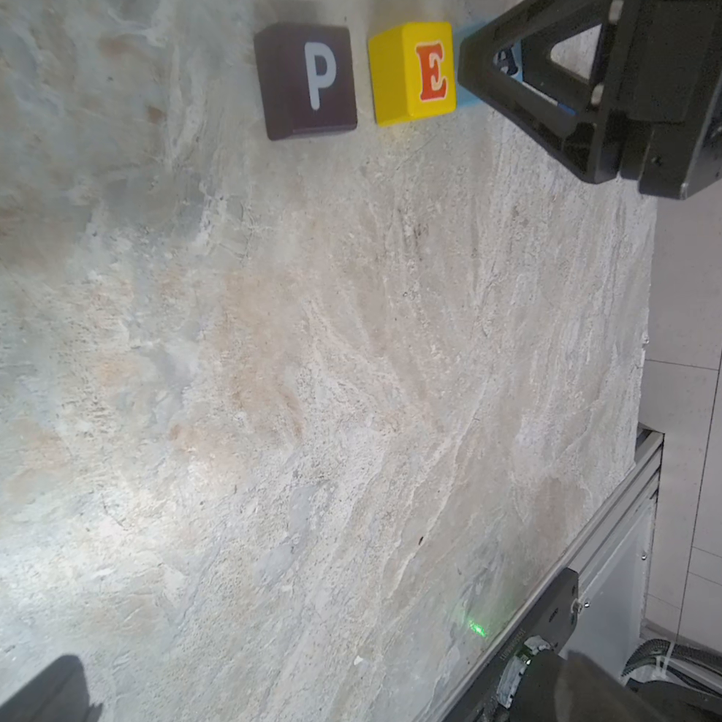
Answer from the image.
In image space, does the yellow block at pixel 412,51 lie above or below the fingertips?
Above

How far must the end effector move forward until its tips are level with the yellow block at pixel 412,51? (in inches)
5.7 inches

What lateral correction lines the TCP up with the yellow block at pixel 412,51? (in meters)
Right: 0.031 meters

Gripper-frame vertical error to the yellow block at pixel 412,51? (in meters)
Up: 0.111 meters

